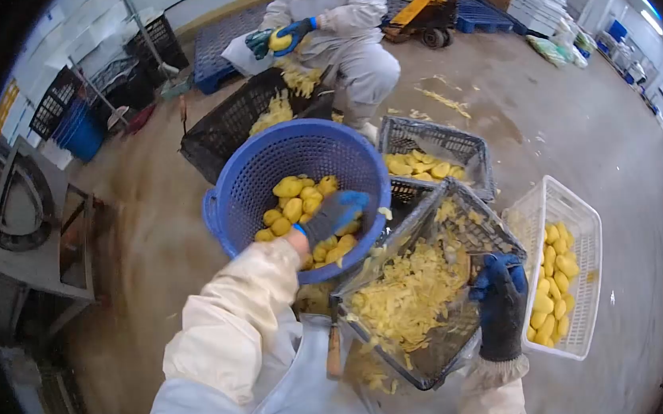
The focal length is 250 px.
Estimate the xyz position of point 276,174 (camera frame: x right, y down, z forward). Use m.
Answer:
(-0.199, -0.117, 0.866)

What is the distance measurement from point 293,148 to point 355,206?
1.329ft

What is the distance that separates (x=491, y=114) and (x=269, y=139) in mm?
1418

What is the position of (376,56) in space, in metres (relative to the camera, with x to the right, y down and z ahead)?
(0.143, -0.526, 0.720)

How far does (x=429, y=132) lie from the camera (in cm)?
89.1

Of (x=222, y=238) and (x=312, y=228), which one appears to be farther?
(x=222, y=238)

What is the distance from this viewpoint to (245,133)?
1.09 metres

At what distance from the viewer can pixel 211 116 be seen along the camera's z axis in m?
0.89

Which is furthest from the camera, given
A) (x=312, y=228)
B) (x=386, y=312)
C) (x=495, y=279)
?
(x=386, y=312)

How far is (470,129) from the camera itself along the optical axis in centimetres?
117.7

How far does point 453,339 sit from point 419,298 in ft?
0.73

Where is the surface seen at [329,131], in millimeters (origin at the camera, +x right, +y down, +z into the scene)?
(-7, -219, 687)

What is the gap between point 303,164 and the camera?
0.86m

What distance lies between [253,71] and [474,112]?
1253mm

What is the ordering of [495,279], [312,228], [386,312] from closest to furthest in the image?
[495,279], [312,228], [386,312]

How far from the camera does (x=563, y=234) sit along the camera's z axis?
2.351 feet

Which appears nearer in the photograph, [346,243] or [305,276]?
[305,276]

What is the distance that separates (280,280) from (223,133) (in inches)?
35.63

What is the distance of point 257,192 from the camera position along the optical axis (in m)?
0.83

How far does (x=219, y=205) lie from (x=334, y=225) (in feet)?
1.14

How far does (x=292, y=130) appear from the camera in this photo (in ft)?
2.30

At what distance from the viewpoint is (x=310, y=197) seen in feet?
2.84

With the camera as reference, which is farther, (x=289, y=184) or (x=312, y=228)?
(x=289, y=184)
